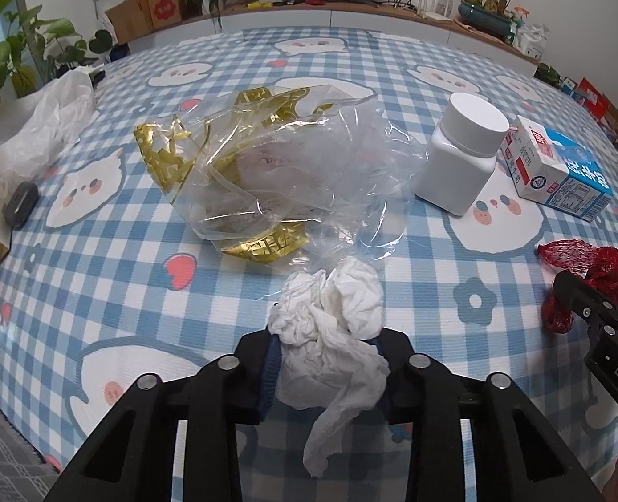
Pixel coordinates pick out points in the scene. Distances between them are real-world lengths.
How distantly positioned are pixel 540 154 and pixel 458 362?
0.527 feet

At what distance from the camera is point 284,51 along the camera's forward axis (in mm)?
288

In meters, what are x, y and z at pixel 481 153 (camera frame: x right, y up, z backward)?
(0.089, 0.051, -0.115)

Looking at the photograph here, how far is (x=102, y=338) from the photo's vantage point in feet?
0.403

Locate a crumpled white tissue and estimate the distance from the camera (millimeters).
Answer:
(334, 311), 100 millimeters

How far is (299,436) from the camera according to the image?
10.4cm

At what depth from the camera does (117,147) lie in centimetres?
20.5

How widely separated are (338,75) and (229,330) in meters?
0.265

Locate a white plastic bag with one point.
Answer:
(36,133)

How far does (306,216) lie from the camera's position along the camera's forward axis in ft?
0.404

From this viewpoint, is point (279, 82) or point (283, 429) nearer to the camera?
point (283, 429)

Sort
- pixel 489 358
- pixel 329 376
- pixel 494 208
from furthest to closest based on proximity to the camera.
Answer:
pixel 494 208, pixel 489 358, pixel 329 376

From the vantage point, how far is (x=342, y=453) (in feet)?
0.325

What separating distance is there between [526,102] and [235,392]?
1.528ft

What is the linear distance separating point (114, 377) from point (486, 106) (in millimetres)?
258

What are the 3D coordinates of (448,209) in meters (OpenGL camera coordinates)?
(0.088, 0.026, -0.157)

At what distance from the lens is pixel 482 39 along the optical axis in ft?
2.690

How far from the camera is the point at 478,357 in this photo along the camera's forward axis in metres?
0.117

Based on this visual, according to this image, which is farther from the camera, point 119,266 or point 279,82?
point 279,82
